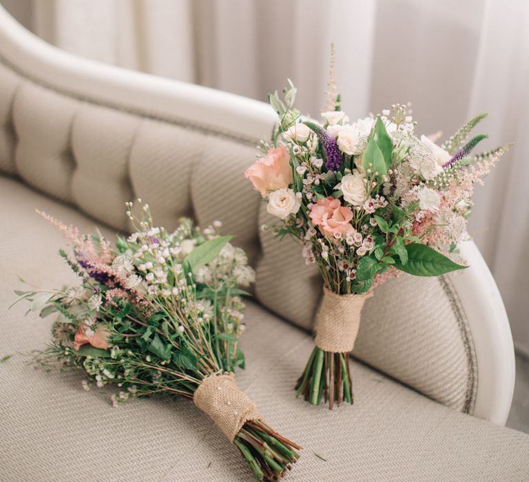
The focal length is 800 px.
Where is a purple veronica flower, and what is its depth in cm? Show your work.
Location: (328, 147)
Endpoints: (312, 122), (339, 169)
Apparent size = sqrt((339 - 312)^2 + (169 - 122)^2) = 54 px
True size: about 6.0 cm
Distance = focal length * true size / apparent size = 800 * 6.0 / 54 = 88.9 cm
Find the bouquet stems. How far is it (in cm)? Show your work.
Location: (266, 450)
Endpoints: (241, 428), (288, 469)
Apparent size = sqrt((288 - 241)^2 + (469 - 428)^2) = 62 px
True size: about 7.5 cm
Distance = focal length * true size / apparent size = 800 * 7.5 / 62 = 96.8 cm
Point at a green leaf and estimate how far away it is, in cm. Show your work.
Location: (426, 262)
Endpoints: (395, 260), (467, 267)
Apparent size = sqrt((467 - 395)^2 + (267 - 260)^2) = 72 px
True size: about 8.2 cm
Distance = focal length * true size / apparent size = 800 * 8.2 / 72 = 91.1 cm
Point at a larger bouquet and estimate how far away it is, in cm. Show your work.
Location: (364, 213)
Endpoints: (317, 403), (392, 105)
Apparent size = sqrt((392 - 317)^2 + (403 - 105)^2) = 307 px
True size: about 34.9 cm
Distance = focal length * true size / apparent size = 800 * 34.9 / 307 = 90.9 cm
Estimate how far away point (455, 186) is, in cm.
88.6
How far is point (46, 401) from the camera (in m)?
1.045
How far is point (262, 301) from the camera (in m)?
1.248
